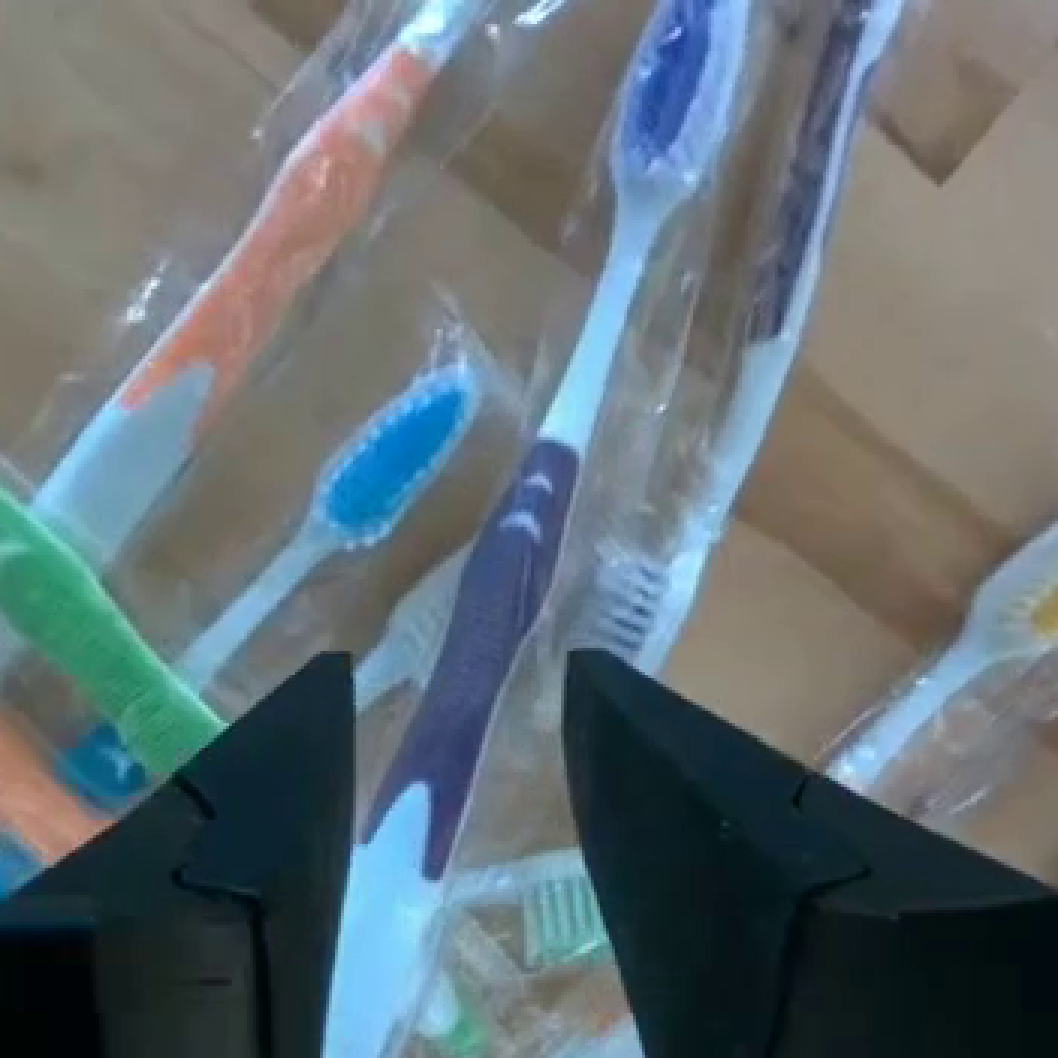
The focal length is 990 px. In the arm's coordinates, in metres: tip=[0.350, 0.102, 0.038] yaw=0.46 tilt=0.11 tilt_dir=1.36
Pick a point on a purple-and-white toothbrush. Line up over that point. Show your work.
Purple-and-white toothbrush: pixel (489, 574)
Spot straight below the gripper: (451, 619)
Offset right in the picture ≈ 0.006 m
Offset up in the picture ≈ 0.006 m
Picture right, in the arm's axes = (cos(yaw), sin(yaw)) = (cos(0.46), sin(0.46)) = (0.896, 0.444)
Picture up, in the arm's axes = (-sin(yaw), cos(yaw)) = (-0.444, 0.896)
Move = offset right × picture right + offset up × picture up = 0.006 × (0.896, 0.444) + 0.006 × (-0.444, 0.896) = (0.003, 0.008) m
New position = tip + move = (0.350, 0.102) + (0.003, 0.008) = (0.353, 0.110) m
Distance to move = √(0.003² + 0.008²) = 0.009 m
Already lined up (within 0.02 m)? 0.009 < 0.02, so yes
